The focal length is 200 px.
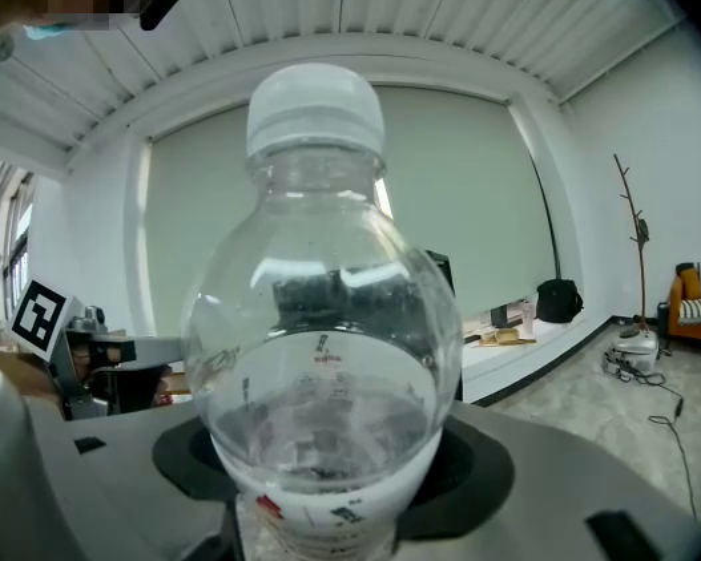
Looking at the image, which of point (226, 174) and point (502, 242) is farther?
point (502, 242)

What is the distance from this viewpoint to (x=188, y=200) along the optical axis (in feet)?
3.574

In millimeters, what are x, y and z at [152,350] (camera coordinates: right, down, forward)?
(-198, 70, 141)

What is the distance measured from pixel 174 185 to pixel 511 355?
104.64 inches

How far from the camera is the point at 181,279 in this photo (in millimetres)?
1075

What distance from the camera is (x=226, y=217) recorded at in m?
1.130

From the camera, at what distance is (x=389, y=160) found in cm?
128.7

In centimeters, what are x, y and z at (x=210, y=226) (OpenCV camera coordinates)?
(-90.5, -36.1, 111.3)

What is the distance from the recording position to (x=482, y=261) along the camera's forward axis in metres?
1.374

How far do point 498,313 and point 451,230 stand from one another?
0.796m

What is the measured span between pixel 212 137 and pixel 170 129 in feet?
1.547

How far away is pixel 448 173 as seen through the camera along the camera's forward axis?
135.1 centimetres

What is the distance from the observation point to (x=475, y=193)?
54.42 inches

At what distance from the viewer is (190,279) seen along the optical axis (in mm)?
1087

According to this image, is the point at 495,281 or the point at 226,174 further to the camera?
the point at 495,281

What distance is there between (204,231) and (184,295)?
45.0cm

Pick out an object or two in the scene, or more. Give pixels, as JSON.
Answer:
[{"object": "clear drink bottle", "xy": [322, 343]}]

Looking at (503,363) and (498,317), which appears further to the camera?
(498,317)
